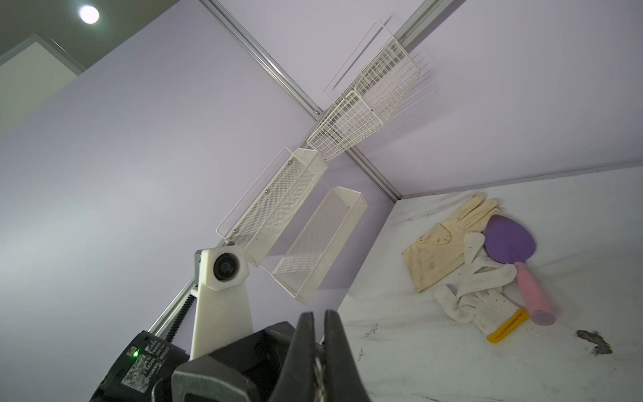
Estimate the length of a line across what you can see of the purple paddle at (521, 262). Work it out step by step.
True size ≈ 18.3 cm
Endpoints: (491, 216), (549, 304)
Size in pixels = √((549 − 491)² + (304 − 216)²) = 105 px
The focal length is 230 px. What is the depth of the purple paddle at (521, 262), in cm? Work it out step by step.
Distance from the camera = focal length × true size ÷ size in pixels = 230 × 18.3 ÷ 105 = 40.1 cm
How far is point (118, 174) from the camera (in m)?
0.58
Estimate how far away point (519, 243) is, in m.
0.41
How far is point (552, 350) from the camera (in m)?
0.30
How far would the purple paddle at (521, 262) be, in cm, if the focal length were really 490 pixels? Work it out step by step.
Distance from the camera = focal length × true size ÷ size in pixels = 490 × 18.3 ÷ 105 = 85.4 cm
